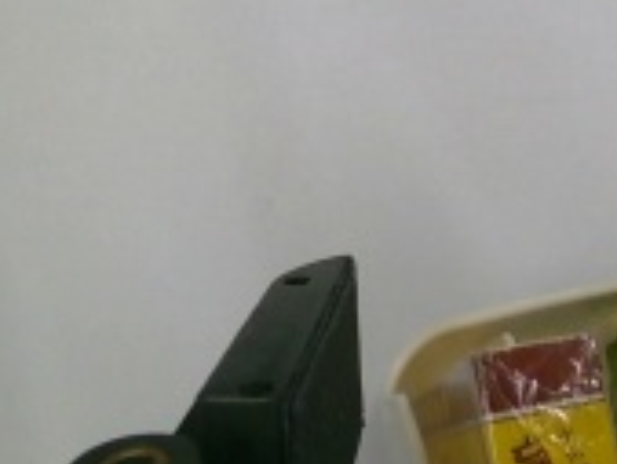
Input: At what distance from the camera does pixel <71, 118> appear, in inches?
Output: Roughly 10.9 in.
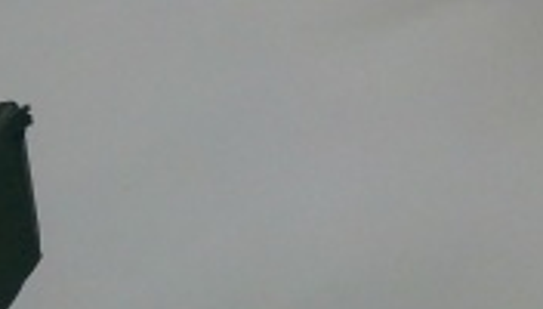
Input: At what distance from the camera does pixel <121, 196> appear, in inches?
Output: Roughly 10.7 in.
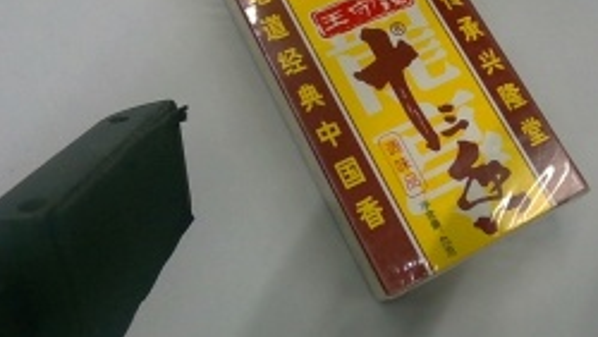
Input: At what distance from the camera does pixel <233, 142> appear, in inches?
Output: Roughly 5.9 in.
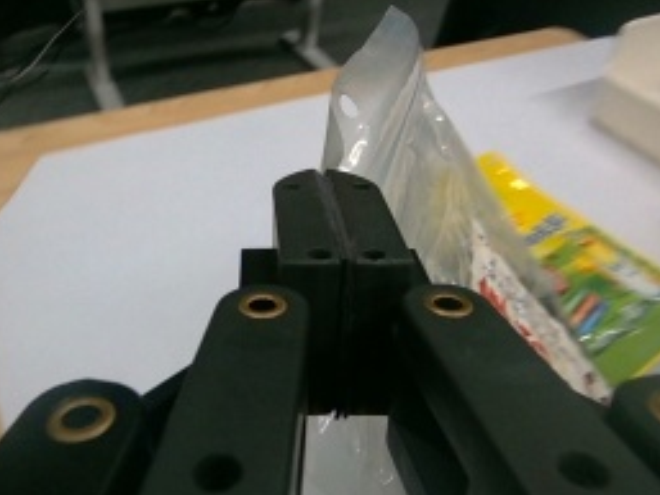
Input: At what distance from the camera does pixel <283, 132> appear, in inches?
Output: Roughly 19.3 in.
